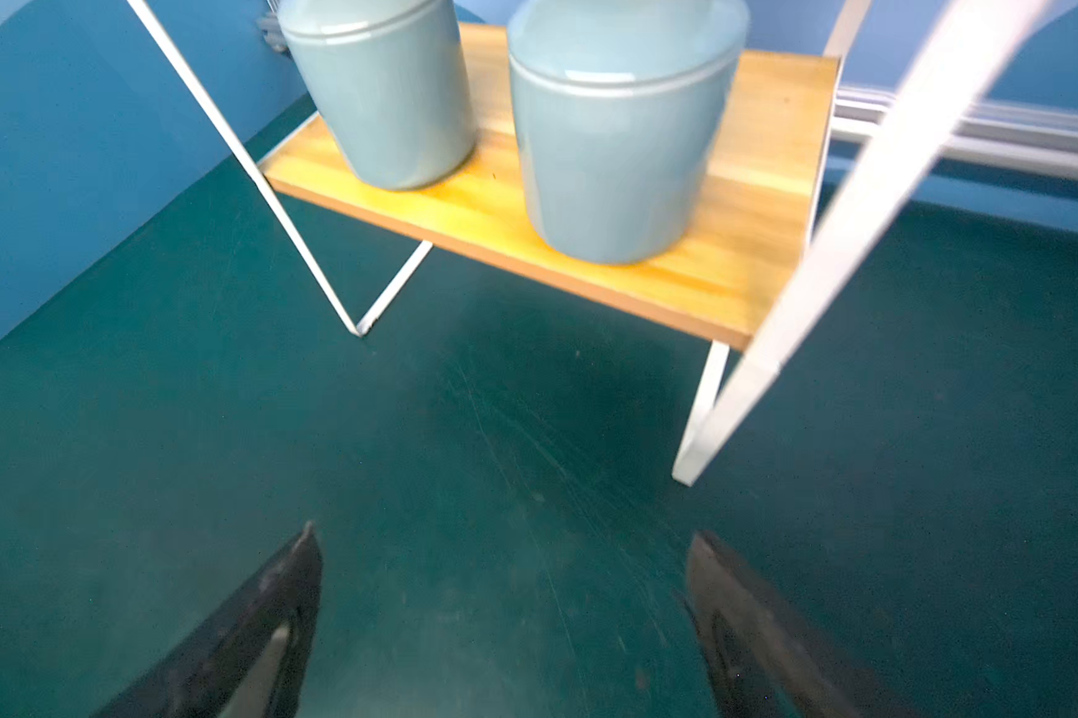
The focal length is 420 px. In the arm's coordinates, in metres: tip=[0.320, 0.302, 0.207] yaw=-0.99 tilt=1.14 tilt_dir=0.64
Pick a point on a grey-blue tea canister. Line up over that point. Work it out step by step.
Grey-blue tea canister: pixel (626, 46)
Spot straight below the gripper: (537, 639)
Offset right in the picture ≈ 0.046 m
Offset up in the picture ≈ 0.121 m
Picture right, in the arm's axes = (cos(yaw), sin(yaw)) = (cos(-0.99), sin(-0.99)) = (0.549, -0.836)
Picture up, in the arm's axes = (-sin(yaw), cos(yaw)) = (0.836, 0.549)
Move = offset right × picture right + offset up × picture up = 0.046 × (0.549, -0.836) + 0.121 × (0.836, 0.549) = (0.126, 0.028) m
New position = tip + move = (0.320, 0.302) + (0.126, 0.028) = (0.446, 0.330) m
Distance to move = √(0.126² + 0.028²) = 0.129 m
Lined up before moving (within 0.02 m)? 0.129 ≥ 0.02, so no
